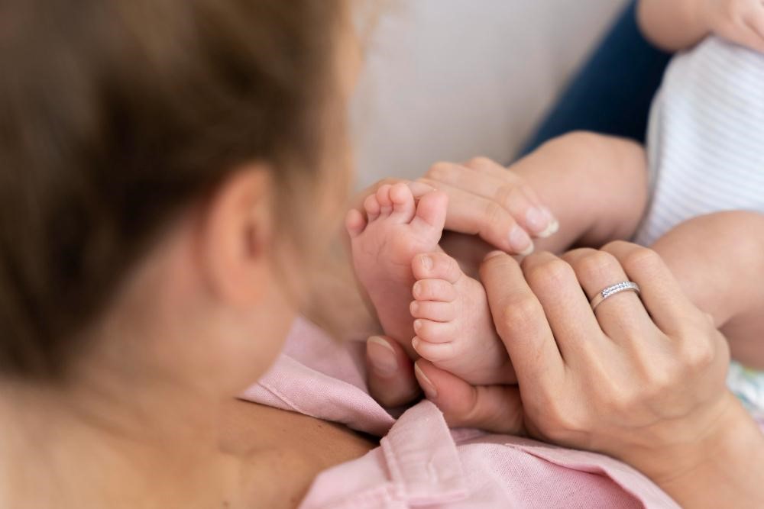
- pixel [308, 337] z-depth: 47.6 cm
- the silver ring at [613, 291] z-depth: 43.4 cm
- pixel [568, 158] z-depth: 52.8 cm
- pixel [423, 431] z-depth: 40.6 cm
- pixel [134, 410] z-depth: 33.2 cm
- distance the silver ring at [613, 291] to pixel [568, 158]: 11.1 cm
